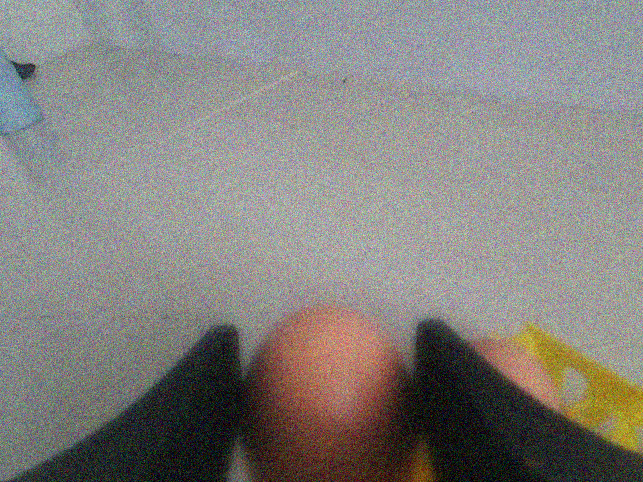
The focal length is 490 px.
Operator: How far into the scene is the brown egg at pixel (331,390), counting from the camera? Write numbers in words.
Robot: ten centimetres
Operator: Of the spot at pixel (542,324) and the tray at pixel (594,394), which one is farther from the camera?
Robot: the spot at pixel (542,324)
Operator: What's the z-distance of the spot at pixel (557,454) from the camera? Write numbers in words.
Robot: six centimetres
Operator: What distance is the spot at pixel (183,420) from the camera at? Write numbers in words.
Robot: eight centimetres
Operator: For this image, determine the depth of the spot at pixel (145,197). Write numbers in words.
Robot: fifty centimetres
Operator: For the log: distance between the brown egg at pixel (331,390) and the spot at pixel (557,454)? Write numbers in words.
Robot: five centimetres
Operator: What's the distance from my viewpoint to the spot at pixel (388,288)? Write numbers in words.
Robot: thirty centimetres
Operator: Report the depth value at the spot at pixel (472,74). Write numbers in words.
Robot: forty-seven centimetres
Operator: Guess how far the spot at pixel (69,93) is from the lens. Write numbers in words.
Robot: one hundred one centimetres
